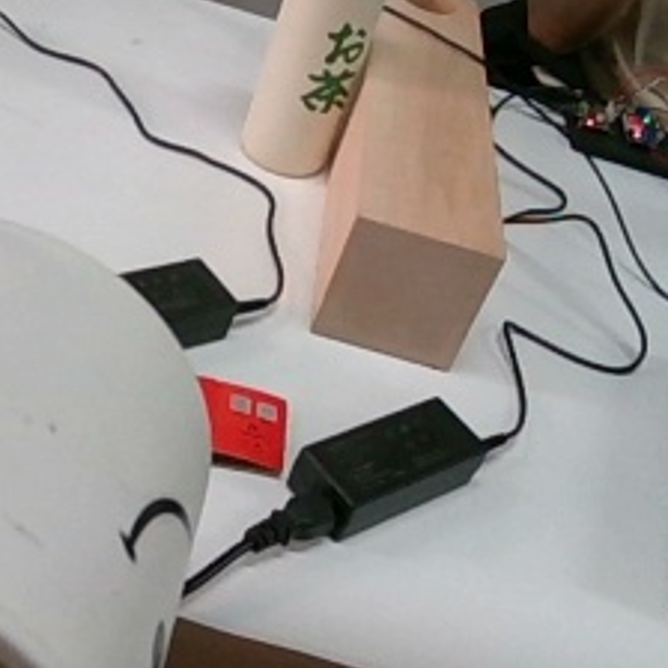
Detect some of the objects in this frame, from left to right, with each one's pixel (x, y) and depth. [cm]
black power adapter: [198, 308], 67.4 cm
red card: [249, 424], 63.5 cm
black power adapter: [368, 475], 60.0 cm

